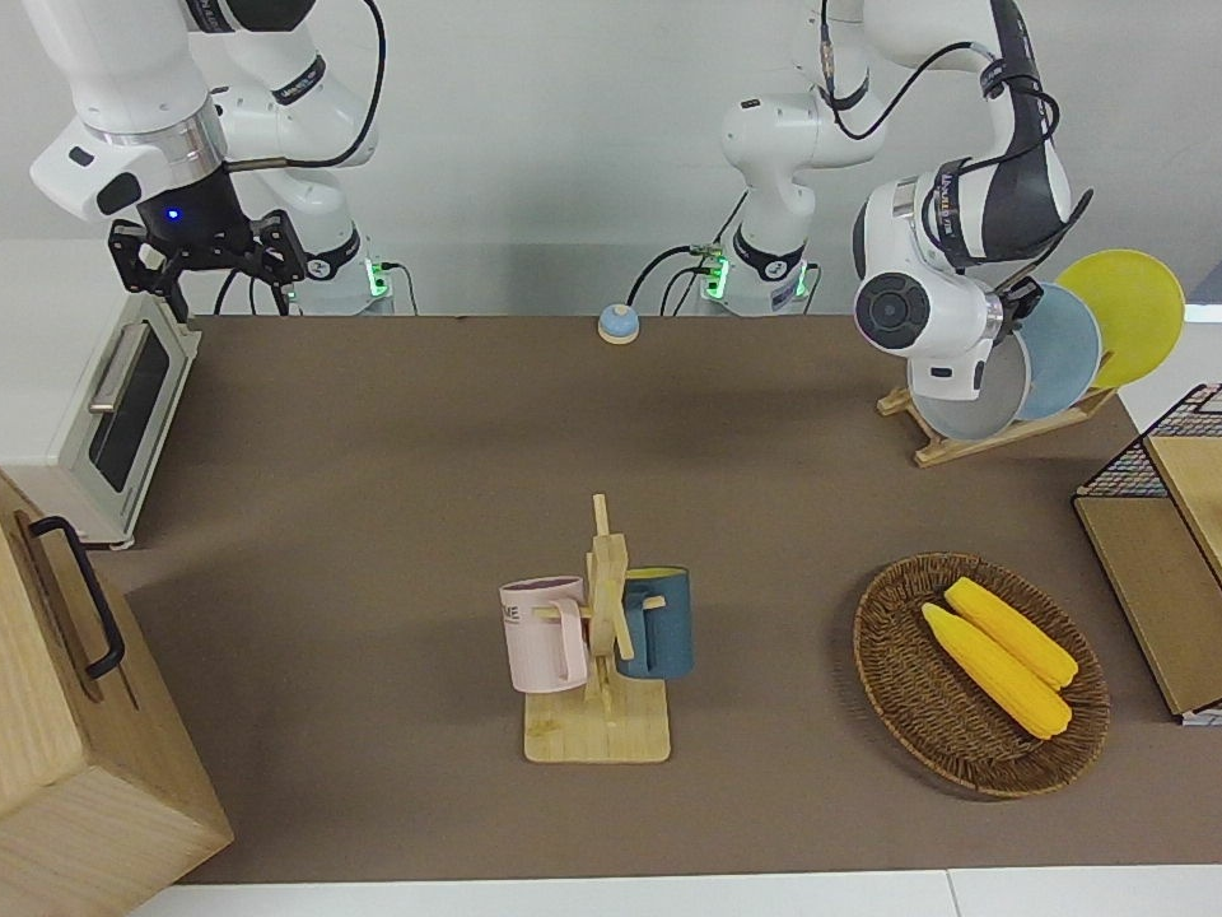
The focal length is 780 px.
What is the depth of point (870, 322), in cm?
74.4
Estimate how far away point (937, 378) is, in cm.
84.5
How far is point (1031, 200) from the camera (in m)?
0.667
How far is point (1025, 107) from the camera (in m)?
0.687
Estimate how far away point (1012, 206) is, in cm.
67.2
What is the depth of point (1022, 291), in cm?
87.8
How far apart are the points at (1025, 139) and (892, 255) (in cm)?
13.8
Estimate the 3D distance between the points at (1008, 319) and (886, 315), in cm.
22.1
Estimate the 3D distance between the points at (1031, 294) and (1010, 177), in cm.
25.8
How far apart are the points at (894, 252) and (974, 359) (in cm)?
16.8
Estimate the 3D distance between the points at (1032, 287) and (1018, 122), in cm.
24.9
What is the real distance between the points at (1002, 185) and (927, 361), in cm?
21.5
